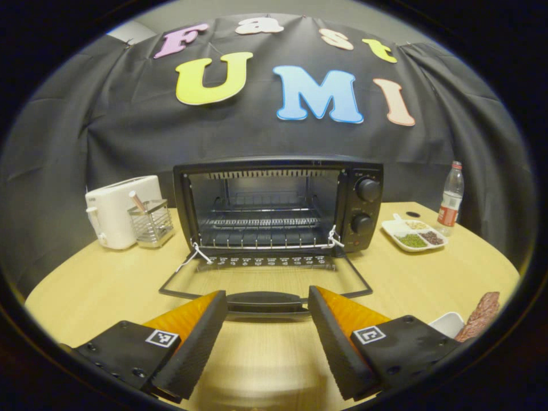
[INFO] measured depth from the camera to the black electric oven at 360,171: 27.1 cm
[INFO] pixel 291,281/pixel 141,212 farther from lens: pixel 141,212
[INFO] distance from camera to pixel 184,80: 52.1 cm
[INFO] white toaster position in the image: 119,212
